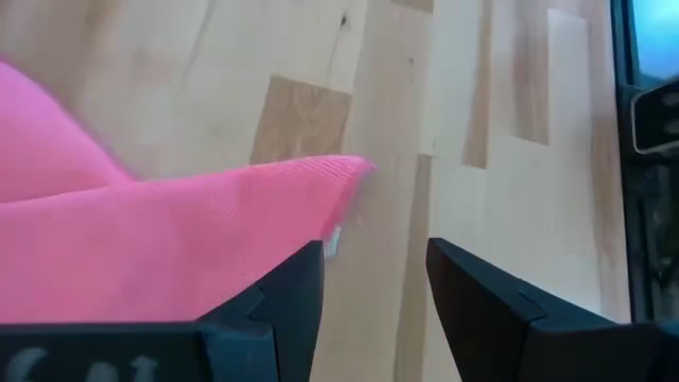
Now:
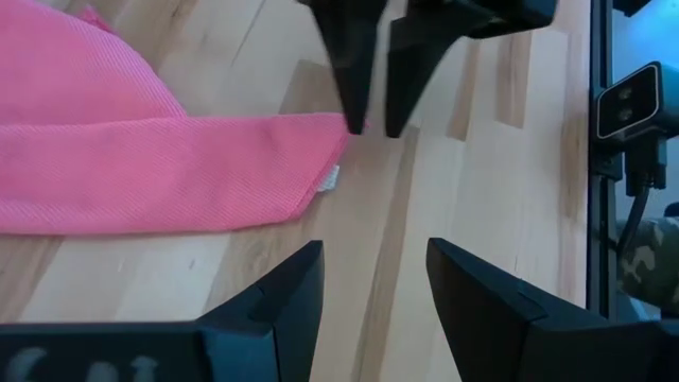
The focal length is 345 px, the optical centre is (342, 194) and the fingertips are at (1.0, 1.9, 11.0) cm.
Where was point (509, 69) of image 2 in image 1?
[527, 71]
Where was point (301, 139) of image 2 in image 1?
[290, 197]
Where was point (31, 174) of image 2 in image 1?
out of view
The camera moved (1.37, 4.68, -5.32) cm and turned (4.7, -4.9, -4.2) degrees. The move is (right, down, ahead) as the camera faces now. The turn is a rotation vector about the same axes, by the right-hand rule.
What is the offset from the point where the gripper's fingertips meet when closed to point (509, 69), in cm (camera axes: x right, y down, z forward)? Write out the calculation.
Match in image 1: (527, 71)
Lens distortion: small
With the camera's turn undone = (527, 71) rotated by (-4.7, 4.9, 4.2) degrees = (570, 112)
Shift in x = 570 - 509 = 61 px
Pixels from centre = 570 - 342 = 228 px
Depth = (focal length * move right - pixels from centre * move ahead) / shift = (345 * 1.37 - 228 * (-5.32)) / 61 = (472.65 - (-1212.96)) / 61 = 1685.61 / 61 = 27.6 cm
Right of the camera ~ 13.5 cm
Down from the camera ~ -10.1 cm
Offset = (right, down, depth) - fingertips = (13.5, -10.1, 27.6) - (1.0, 1.9, 11.0) = (12.5, -12.0, 16.6) cm
Between the fingers? no
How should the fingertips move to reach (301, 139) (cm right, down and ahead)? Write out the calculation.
Match in image 1: (290, 197)
Lens distortion: small
With the camera's turn undone = (290, 197) rotated by (-4.7, 4.9, 4.2) degrees = (319, 222)
Shift in y = 222 - 139 = 83 px
Pixels from centre = 222 - 194 = 28 px
Depth = (focal length * move down - pixels from centre * move ahead) / shift = (345 * 4.68 - 28 * (-5.32)) / 83 = (1614.6 - (-148.96)) / 83 = 1763.56 / 83 = 21.2 cm
Right of the camera = (x - centre x) * depth / focal length = (301 - 342) * 21.2 / 345 = -2.5 cm
Down from the camera = (y - centre y) * depth / focal length = (139 - 194) * 21.2 / 345 = -3.4 cm
Offset = (right, down, depth) - fingertips = (-2.5, -3.4, 21.2) - (1.0, 1.9, 11.0) = (-3.5, -5.3, 10.2) cm
Between the fingers? no
